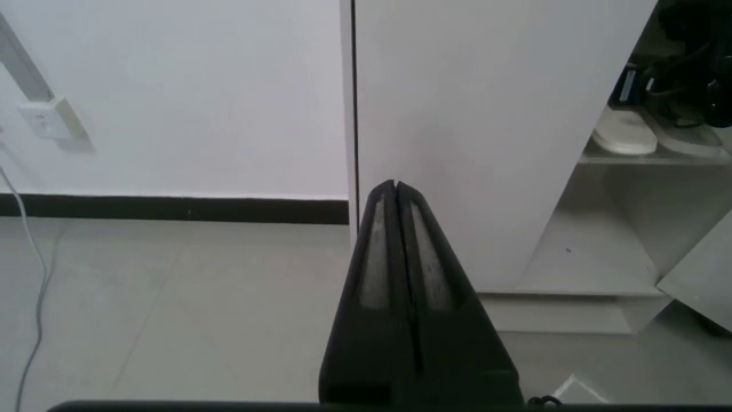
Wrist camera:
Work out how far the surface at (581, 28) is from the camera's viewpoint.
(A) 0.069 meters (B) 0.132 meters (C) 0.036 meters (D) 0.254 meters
D
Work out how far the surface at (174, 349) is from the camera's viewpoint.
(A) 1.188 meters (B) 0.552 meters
B
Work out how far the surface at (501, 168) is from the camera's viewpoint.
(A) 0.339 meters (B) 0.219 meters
A
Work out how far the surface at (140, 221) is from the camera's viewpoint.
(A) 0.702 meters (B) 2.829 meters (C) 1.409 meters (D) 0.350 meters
A
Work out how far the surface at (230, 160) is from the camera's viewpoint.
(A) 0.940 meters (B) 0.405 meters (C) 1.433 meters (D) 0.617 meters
D
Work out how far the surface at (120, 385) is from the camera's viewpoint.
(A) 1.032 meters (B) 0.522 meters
B
